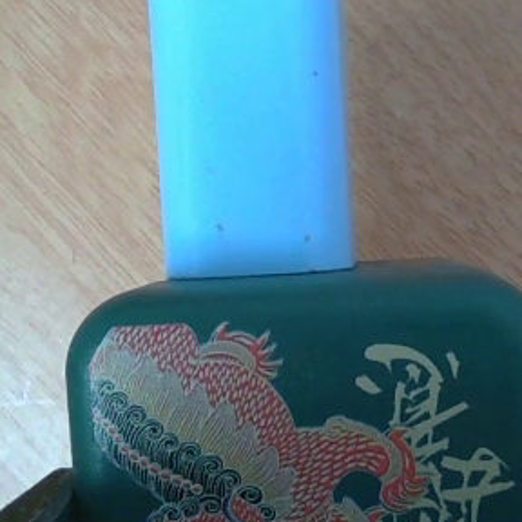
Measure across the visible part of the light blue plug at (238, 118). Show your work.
True size ≈ 2.5 cm
Opposite edges: (157, 124), (345, 111)
Apparent size = √((345 − 157)² + (124 − 111)²) = 188 px
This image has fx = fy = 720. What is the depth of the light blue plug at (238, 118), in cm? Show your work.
Distance = focal length × true size ÷ apparent size = 720 × 2.5 ÷ 188 = 9.6 cm
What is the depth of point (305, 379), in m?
0.08
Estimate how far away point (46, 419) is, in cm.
17.3
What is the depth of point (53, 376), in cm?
17.2
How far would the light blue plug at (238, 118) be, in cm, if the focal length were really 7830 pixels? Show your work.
Distance = focal length × true size ÷ apparent size = 7830 × 2.5 ÷ 188 = 104.1 cm
